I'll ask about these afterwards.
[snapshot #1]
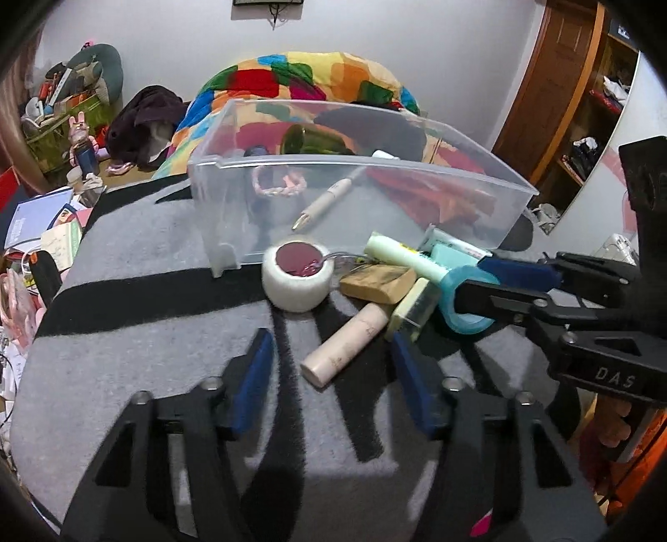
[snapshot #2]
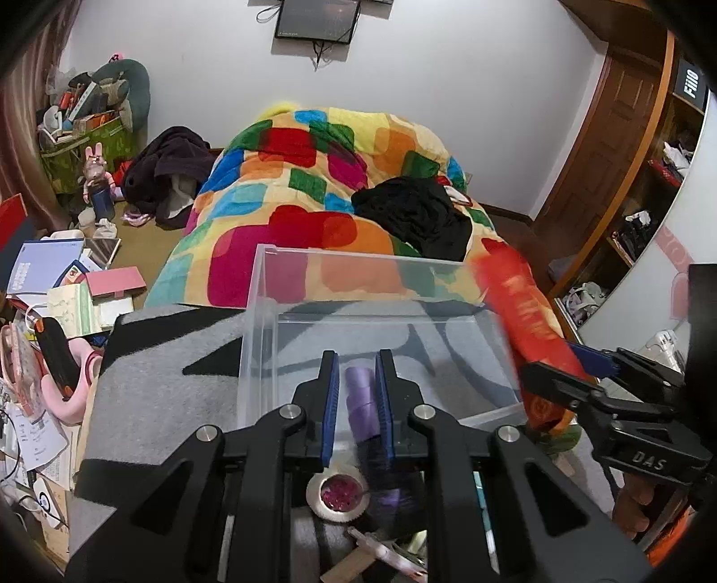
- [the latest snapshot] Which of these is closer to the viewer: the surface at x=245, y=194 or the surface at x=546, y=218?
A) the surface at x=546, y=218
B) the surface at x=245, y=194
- B
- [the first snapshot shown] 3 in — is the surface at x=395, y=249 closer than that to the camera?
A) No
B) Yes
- A
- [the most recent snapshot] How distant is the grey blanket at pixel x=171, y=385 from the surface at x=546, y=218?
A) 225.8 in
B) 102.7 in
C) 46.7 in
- B
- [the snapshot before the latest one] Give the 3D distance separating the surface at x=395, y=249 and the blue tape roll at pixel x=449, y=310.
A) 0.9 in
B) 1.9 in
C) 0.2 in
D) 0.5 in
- B
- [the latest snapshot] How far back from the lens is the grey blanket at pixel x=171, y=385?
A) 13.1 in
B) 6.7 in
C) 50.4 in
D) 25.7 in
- B
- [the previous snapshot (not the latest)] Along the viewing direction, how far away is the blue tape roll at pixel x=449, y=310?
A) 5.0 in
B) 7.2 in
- A
